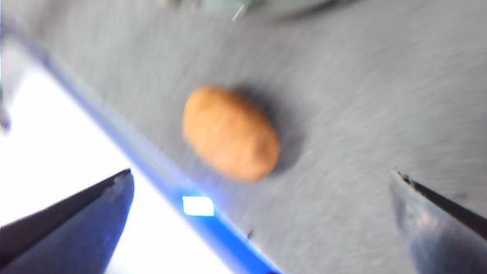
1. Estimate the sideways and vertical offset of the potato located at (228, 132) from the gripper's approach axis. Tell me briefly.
You'd move 1.2 inches to the left and 1.9 inches down.
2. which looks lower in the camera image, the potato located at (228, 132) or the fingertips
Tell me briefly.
The fingertips are lower in the camera image.
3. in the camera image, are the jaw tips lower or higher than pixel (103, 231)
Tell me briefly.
In the camera image, the jaw tips appear higher than pixel (103, 231).
